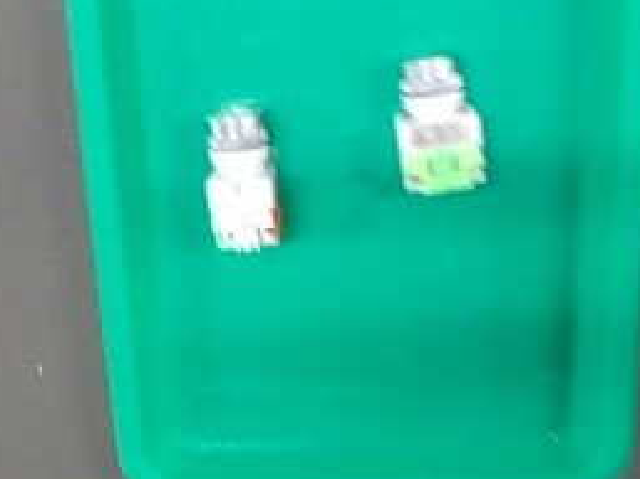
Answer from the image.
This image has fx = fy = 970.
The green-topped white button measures 0.038 meters across.
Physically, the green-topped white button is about 0.061 meters in length.
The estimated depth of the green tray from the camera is 0.510 meters.
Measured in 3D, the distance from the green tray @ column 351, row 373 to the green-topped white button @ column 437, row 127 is 0.144 meters.
